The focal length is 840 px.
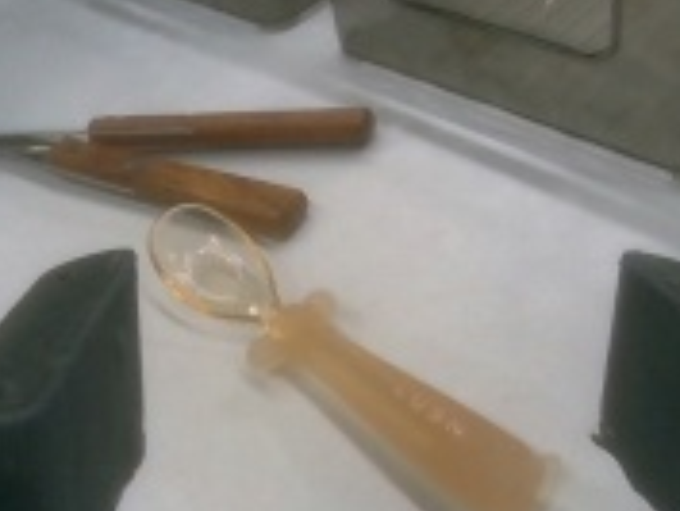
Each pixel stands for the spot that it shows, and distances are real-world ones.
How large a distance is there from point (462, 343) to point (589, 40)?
0.093 meters

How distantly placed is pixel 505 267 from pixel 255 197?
7.5 cm

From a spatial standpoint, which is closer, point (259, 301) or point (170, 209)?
point (259, 301)

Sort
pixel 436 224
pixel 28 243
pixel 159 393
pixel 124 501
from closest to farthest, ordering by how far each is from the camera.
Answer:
pixel 124 501, pixel 159 393, pixel 436 224, pixel 28 243

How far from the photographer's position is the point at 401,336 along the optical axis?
0.216 metres

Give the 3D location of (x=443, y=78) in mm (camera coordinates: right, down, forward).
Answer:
(35, -60, 283)

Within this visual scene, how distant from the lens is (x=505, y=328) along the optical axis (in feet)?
0.698

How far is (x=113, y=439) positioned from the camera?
85mm

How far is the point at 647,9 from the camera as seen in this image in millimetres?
211

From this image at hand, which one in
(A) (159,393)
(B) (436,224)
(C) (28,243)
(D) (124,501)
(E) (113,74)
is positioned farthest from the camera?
(E) (113,74)

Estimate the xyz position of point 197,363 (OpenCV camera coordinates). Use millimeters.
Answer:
(-38, 28, 220)

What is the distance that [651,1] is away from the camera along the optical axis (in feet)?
0.684

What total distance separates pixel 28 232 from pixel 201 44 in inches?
4.56

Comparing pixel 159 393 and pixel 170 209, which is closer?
pixel 159 393

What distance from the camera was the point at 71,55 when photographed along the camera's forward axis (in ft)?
1.164

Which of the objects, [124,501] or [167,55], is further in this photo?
[167,55]

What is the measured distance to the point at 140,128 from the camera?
28.4 cm

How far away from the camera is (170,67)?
333 millimetres

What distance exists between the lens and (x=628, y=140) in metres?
0.243

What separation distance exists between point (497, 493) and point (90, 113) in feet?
0.730

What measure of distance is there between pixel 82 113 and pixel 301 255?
0.129 m

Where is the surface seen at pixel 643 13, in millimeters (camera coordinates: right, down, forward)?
(76, -61, 212)

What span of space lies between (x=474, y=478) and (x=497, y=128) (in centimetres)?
13.1
